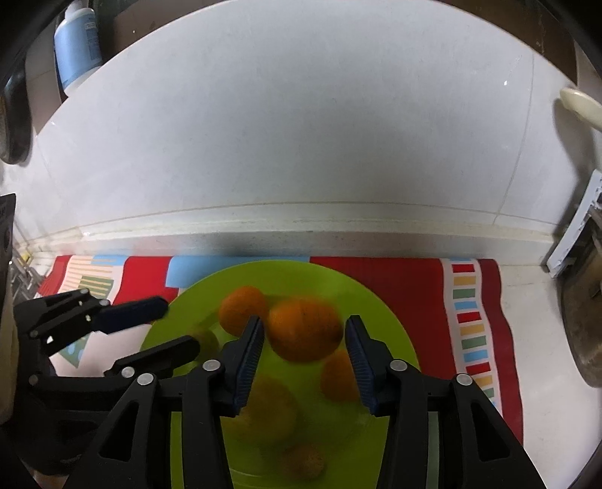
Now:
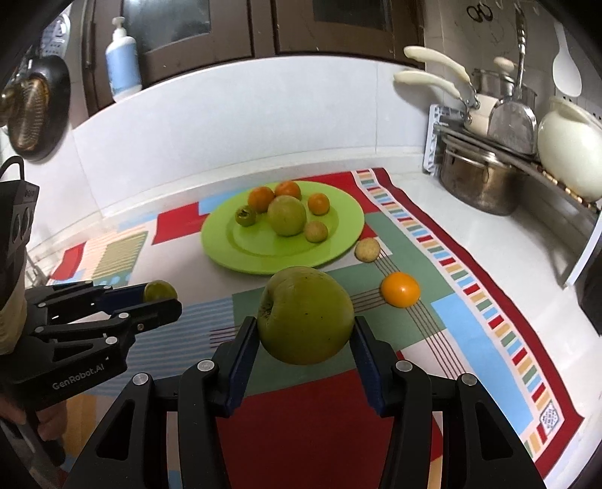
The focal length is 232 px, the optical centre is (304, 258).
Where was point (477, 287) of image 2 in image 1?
out of view
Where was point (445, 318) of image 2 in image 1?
out of view
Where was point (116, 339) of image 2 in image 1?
on the gripper
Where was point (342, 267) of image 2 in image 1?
out of view
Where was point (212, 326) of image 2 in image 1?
out of view
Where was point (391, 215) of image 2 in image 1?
hidden
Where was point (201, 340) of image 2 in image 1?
out of view
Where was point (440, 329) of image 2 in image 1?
out of view
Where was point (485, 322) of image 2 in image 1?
out of view
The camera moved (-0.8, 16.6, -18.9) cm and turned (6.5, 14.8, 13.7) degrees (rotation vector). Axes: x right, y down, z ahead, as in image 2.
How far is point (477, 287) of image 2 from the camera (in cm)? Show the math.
Same point in image 1: out of view, so can't triangulate
Depth ≈ 21.2 cm
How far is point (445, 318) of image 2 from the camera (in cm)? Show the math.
Same point in image 1: out of view, so can't triangulate
Depth ≈ 19.0 cm
